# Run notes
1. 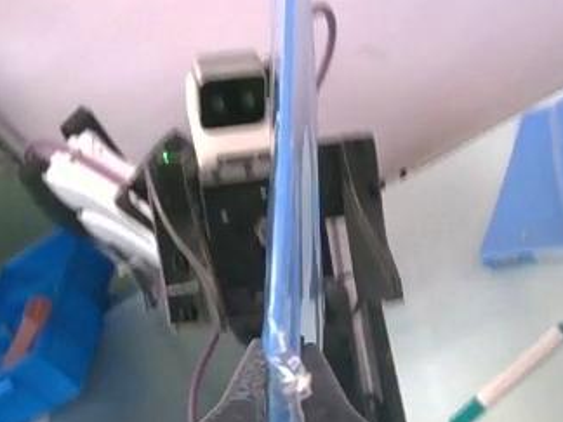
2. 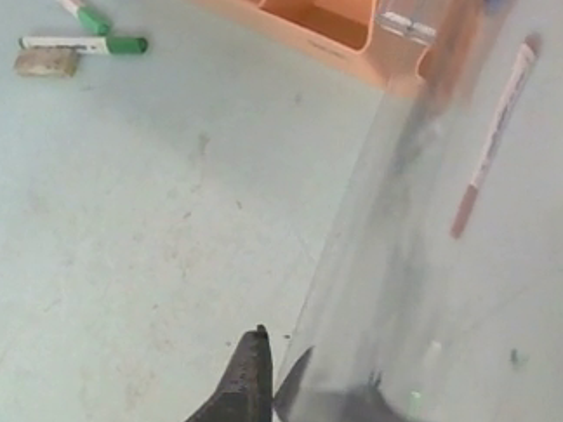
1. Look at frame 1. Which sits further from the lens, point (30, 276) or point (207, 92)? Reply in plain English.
Point (30, 276) sits farther back.
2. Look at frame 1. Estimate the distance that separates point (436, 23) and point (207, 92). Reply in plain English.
Estimated: 48.8 cm.
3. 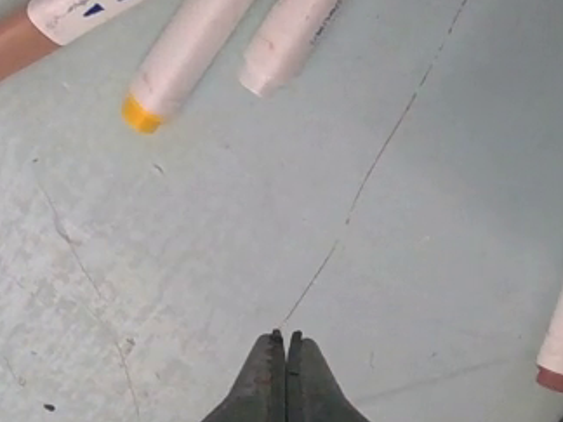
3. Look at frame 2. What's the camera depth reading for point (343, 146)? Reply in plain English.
46.1 cm, roughly.
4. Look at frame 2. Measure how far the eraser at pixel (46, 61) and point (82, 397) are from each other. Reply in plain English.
26.4 cm
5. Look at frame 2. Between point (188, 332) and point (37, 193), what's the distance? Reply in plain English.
They're about 17.9 cm apart.
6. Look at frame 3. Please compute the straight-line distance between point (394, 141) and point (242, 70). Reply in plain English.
Estimated: 4.3 cm.
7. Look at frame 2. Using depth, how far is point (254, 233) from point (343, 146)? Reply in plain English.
The distance is about 7.6 cm.
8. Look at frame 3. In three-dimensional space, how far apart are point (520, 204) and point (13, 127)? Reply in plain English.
Somewhere around 13.4 cm.
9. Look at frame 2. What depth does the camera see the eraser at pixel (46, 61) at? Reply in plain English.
Approximately 59.0 cm.
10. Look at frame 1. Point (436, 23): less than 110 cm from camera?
Yes.
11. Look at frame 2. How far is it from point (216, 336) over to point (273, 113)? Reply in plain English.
Roughly 14.8 cm in a straight line.
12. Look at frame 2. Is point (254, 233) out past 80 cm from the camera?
No.
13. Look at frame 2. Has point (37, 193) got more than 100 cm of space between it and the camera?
No.
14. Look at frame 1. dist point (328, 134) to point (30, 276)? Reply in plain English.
I get 55.8 cm.
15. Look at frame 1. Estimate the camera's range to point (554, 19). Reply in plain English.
The depth is 86.5 cm.
